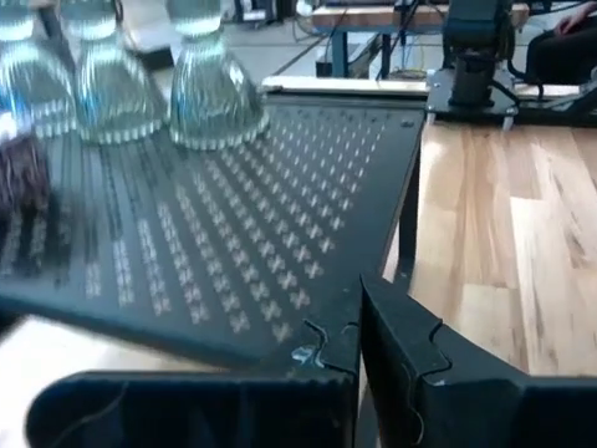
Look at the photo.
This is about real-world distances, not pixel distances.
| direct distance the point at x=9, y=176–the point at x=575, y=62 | 200.1 cm |
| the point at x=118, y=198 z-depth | 21.8 cm |
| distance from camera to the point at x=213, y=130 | 25.8 cm |
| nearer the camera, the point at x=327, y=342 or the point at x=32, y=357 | the point at x=327, y=342 |
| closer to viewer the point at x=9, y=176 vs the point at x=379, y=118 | the point at x=9, y=176 |
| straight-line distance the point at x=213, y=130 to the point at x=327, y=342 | 21.5 cm |
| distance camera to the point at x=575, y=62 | 159.3 cm |
